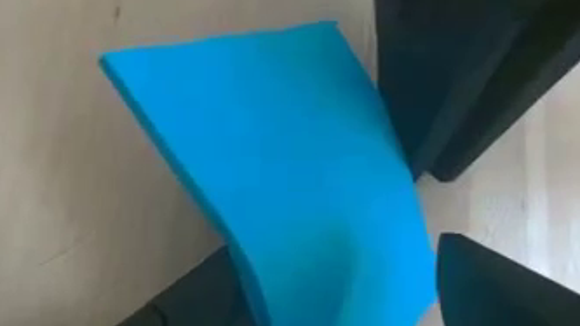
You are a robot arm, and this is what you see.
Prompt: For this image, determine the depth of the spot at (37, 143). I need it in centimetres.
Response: Depth: 9.9 cm.

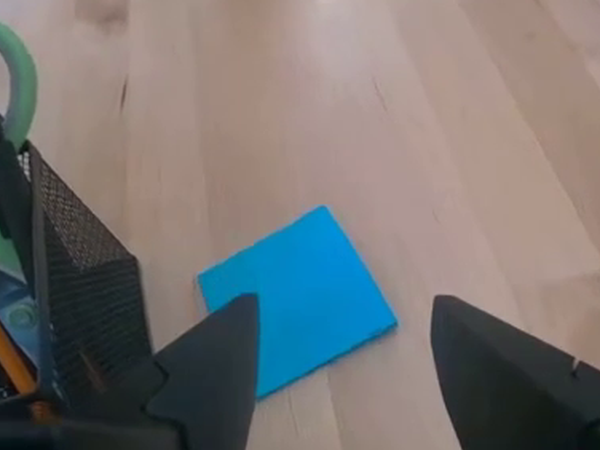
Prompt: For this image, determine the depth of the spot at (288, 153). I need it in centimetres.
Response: Depth: 30.9 cm.

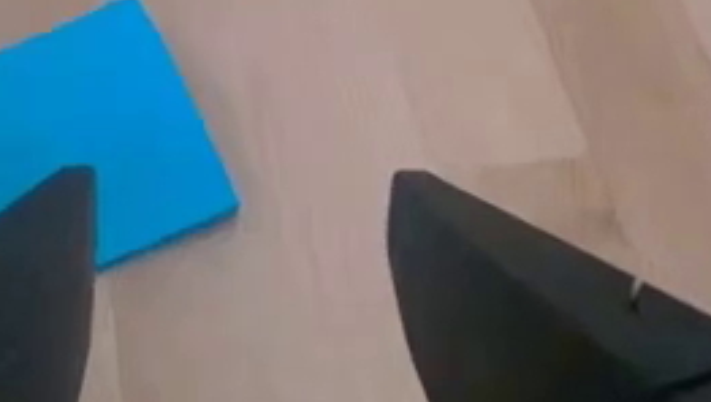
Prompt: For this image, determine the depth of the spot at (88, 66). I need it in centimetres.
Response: Depth: 24.5 cm.

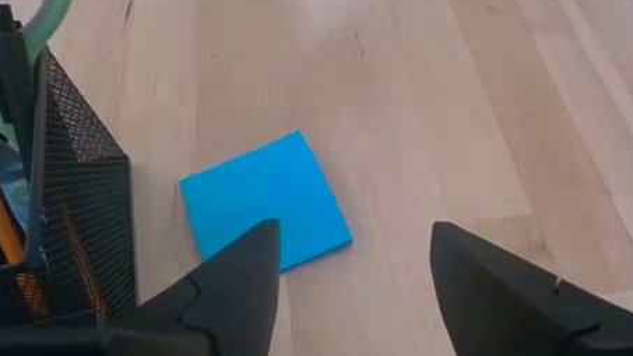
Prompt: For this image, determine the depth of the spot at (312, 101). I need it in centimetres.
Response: Depth: 29.3 cm.

